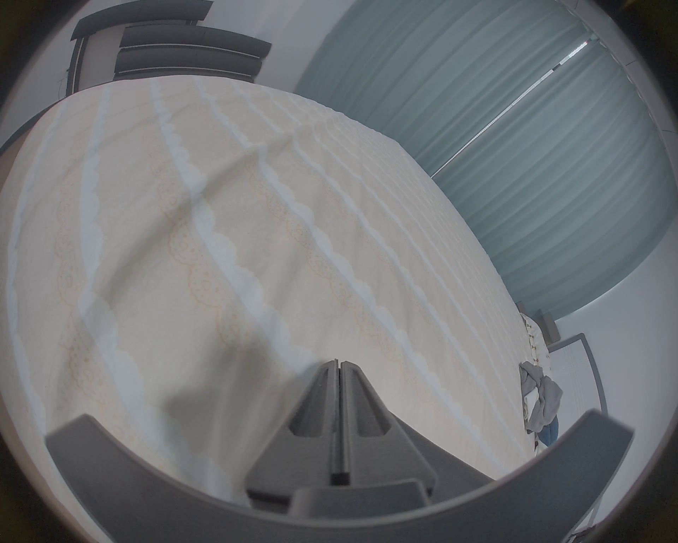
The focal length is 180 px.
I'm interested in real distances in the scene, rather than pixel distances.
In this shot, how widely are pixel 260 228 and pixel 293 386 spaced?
4.01 inches

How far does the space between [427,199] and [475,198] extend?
978mm

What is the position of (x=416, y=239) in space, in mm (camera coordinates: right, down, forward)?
(127, -52, 277)

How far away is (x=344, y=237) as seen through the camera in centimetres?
17.0

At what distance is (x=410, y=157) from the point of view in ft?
3.04

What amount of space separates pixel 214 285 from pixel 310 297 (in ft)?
0.19

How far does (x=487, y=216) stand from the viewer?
1.07 m

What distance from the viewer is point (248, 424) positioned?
0.210 feet

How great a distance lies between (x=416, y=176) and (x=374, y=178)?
0.43m

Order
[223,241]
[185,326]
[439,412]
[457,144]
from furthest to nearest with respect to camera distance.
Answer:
[457,144], [439,412], [223,241], [185,326]

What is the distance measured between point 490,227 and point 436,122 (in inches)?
33.99

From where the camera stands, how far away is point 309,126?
0.28 meters

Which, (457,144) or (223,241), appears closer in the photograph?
(223,241)

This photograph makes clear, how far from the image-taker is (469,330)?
248mm

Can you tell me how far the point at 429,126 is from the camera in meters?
1.02

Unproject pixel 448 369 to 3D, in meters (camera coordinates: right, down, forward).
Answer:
(0.123, 0.109, 0.170)

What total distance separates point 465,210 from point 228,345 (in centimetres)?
155.4

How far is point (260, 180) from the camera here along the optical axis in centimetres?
14.2

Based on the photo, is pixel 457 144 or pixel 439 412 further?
pixel 457 144

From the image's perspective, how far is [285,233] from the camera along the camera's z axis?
0.13 meters

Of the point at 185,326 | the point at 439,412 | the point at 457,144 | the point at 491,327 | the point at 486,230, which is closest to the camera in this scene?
the point at 185,326

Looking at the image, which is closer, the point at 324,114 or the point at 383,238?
the point at 383,238

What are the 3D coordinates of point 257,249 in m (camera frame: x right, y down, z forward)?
(-0.052, -0.014, 0.112)
